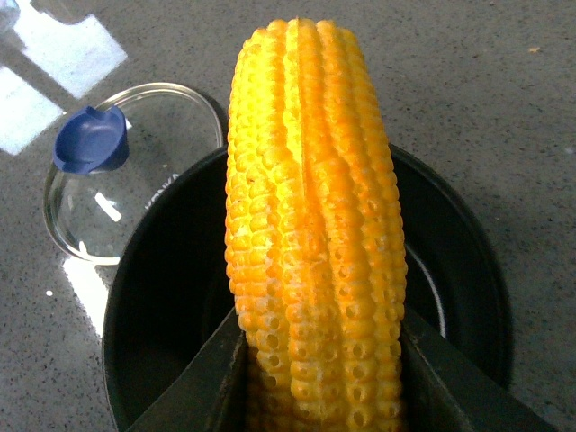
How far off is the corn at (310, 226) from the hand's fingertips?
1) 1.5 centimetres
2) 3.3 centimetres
2) 3.3 centimetres
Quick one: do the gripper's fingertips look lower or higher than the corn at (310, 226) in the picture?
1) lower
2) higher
1) lower
